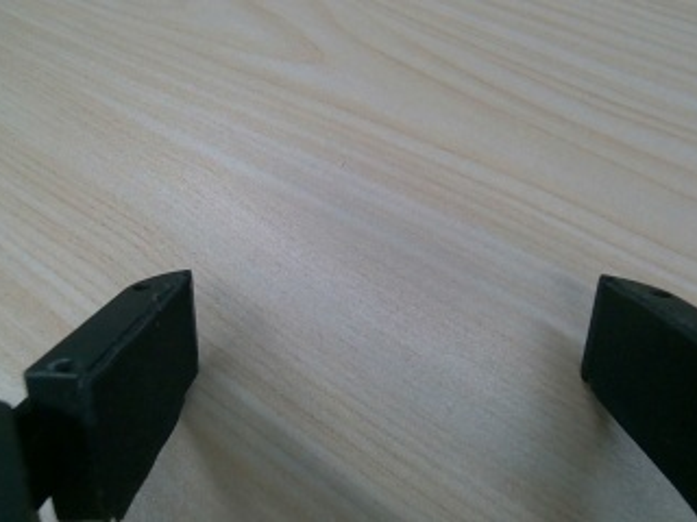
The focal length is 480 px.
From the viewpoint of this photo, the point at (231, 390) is 102 mm away.
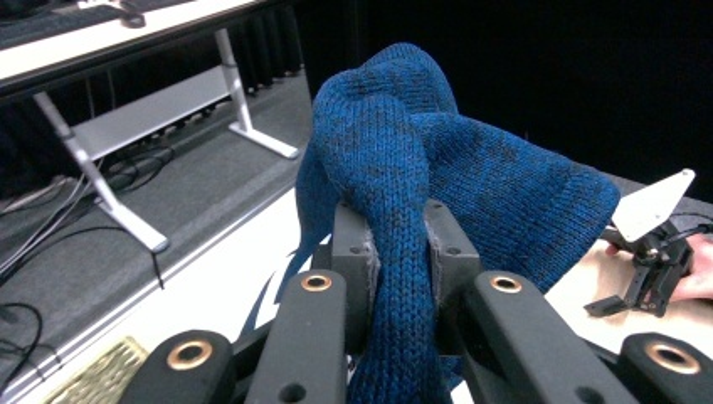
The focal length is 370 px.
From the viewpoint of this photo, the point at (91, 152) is 1457 mm away.
